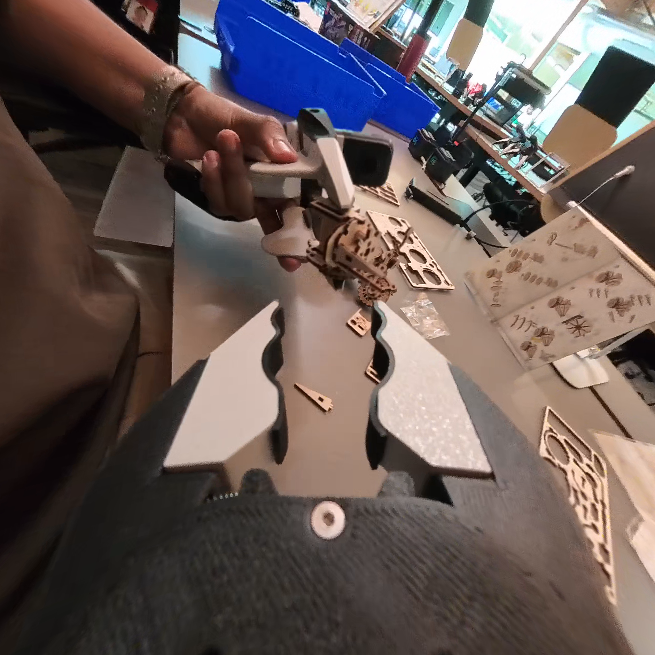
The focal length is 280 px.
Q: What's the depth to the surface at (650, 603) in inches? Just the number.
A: 9.9
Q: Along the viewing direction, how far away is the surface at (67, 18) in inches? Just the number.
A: 8.6
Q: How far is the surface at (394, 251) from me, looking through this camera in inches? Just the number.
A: 11.8
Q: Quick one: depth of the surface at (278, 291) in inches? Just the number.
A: 10.7
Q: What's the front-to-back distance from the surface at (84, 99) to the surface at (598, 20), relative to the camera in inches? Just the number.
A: 158.6
